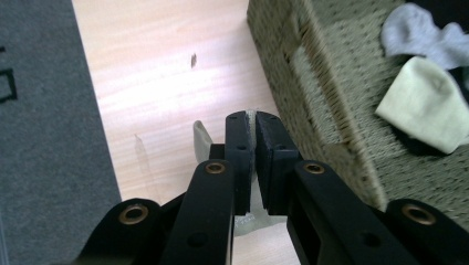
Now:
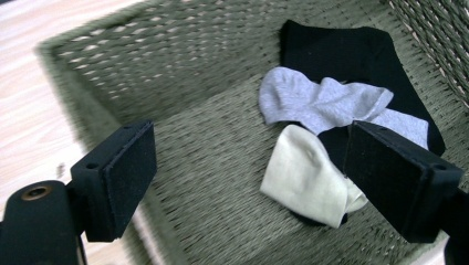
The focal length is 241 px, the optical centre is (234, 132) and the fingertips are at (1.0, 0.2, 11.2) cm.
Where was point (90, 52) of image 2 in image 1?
out of view
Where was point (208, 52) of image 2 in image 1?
out of view
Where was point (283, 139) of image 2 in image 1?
[408, 68]
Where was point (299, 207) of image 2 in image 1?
[416, 128]
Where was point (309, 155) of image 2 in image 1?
[435, 83]
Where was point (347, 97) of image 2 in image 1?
out of view
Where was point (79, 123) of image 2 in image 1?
out of view
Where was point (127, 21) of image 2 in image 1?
out of view
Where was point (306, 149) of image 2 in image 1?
[433, 78]
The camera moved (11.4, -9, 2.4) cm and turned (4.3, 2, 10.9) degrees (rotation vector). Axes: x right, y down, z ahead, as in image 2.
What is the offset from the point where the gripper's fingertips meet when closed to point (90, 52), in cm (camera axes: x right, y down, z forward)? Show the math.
In image 1: out of view, so can't triangulate
Depth by eye ≈ 17.5 cm
Right of the camera ≈ -10.6 cm
Down from the camera ≈ -5.9 cm
From the fingertips = (right, down, depth) - fingertips = (-10.6, -5.9, 17.5) - (1.0, 0.2, 11.2) = (-11.6, -6.1, 6.3) cm
Between the fingers? no
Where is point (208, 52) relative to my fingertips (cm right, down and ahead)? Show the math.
In image 1: out of view, so can't triangulate
Depth by eye ≈ 26.0 cm
Right of the camera = (x - centre x) · depth / focal length = (208 - 234) · 26.0 / 241 = -2.8 cm
Down from the camera = (y - centre y) · depth / focal length = (52 - 132) · 26.0 / 241 = -8.6 cm
From the fingertips = (right, down, depth) - fingertips = (-2.8, -8.6, 26.0) - (1.0, 0.2, 11.2) = (-3.8, -8.8, 14.8) cm
Between the fingers? no
